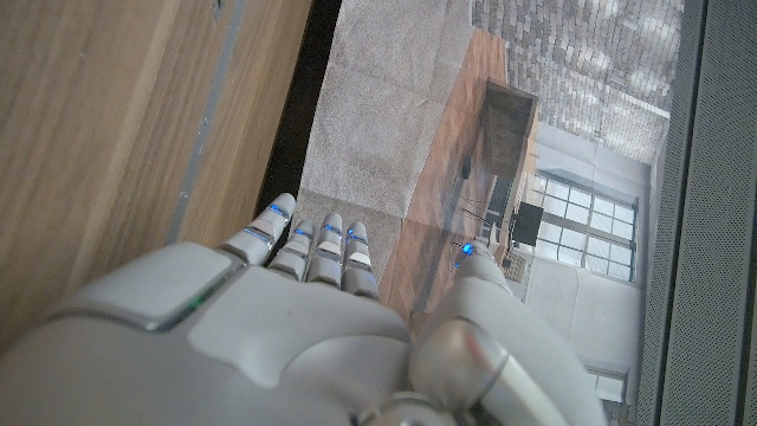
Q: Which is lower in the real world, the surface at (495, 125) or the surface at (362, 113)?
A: the surface at (362, 113)
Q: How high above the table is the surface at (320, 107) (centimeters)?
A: 6.9 cm
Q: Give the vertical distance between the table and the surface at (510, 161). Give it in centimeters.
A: 44.8 cm
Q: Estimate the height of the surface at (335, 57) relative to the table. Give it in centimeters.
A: 7.1 cm
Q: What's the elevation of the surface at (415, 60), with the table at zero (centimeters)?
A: 21.2 cm
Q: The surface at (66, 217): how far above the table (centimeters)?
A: 0.0 cm
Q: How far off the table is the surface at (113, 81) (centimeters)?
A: 0.0 cm
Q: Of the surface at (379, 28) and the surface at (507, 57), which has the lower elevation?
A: the surface at (379, 28)
